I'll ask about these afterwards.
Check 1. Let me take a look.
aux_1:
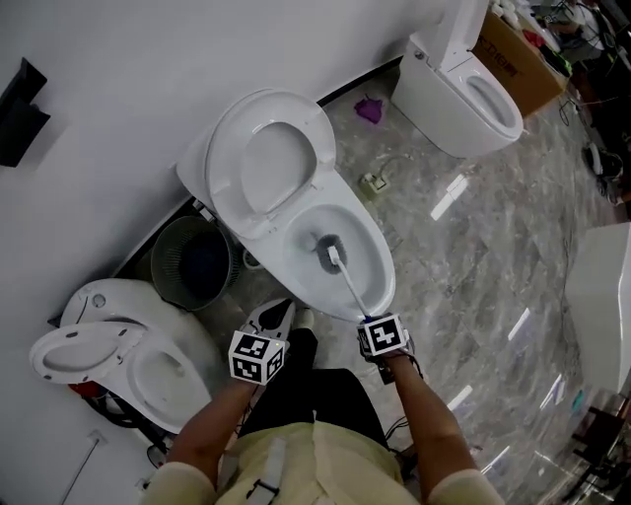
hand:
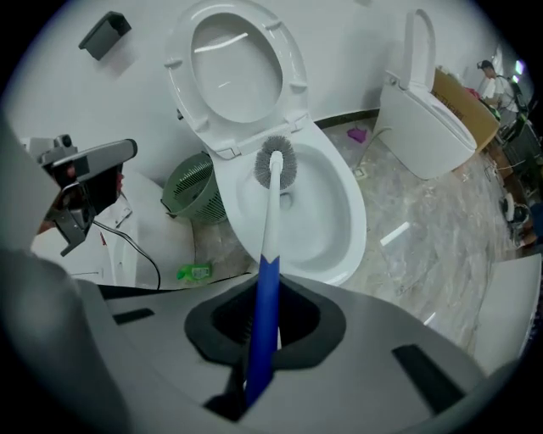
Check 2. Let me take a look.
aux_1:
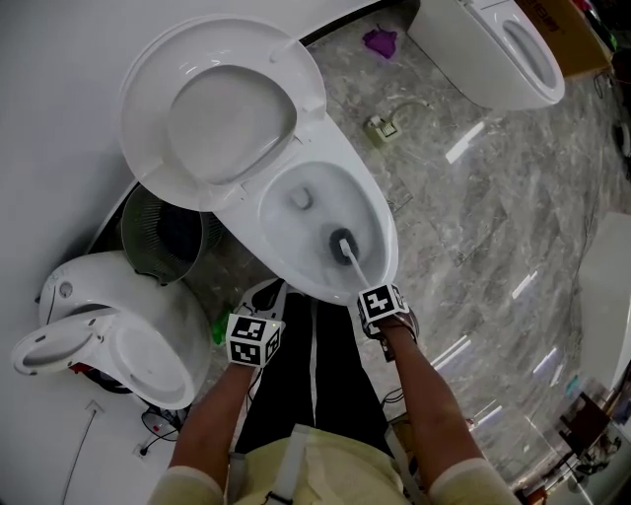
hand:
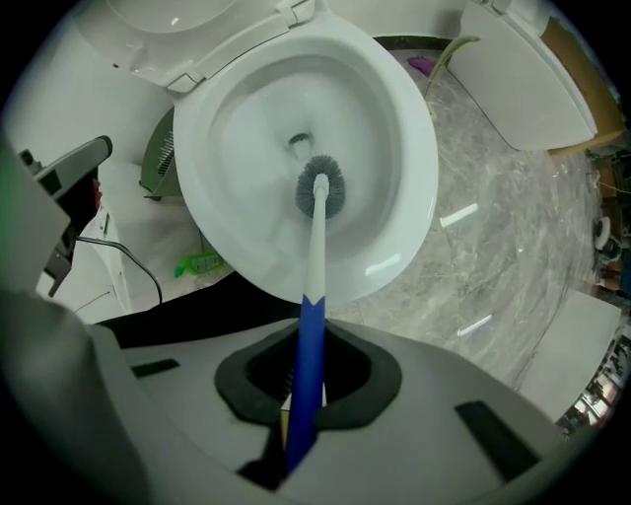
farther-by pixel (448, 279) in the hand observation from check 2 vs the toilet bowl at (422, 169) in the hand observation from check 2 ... 34.5 centimeters
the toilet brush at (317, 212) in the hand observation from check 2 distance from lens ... 15.1 centimeters
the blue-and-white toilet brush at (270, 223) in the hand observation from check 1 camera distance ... 11.8 centimeters
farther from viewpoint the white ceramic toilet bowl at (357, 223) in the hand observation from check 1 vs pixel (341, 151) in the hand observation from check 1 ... Pixel (341, 151) in the hand observation from check 1
